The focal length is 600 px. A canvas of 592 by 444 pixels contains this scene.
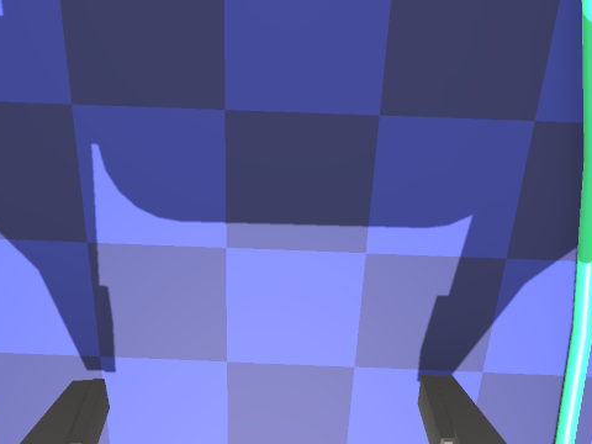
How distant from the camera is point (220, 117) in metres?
0.10

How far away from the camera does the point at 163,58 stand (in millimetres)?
95

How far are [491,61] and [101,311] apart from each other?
82 mm

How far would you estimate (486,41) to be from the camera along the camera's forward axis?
0.09 m

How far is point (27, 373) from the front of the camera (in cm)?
12.0

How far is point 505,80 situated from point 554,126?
0.46 inches

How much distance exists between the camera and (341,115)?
9.9 cm

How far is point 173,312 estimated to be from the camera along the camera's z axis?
0.11 m

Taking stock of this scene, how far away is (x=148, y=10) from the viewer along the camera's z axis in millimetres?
92

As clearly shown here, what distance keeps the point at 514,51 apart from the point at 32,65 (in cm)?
7.6

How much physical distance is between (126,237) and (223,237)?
0.02 meters

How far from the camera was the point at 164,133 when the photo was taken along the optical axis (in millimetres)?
100

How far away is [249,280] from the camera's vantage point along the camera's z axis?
0.365 feet

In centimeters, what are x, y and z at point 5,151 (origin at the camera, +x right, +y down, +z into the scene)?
(-4.9, -1.2, 10.1)

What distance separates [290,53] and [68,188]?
0.04m

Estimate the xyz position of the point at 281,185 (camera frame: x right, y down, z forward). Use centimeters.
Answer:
(-0.2, -0.6, 10.4)

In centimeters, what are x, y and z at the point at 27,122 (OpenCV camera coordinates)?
(-4.5, -1.7, 9.9)

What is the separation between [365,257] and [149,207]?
0.130 ft
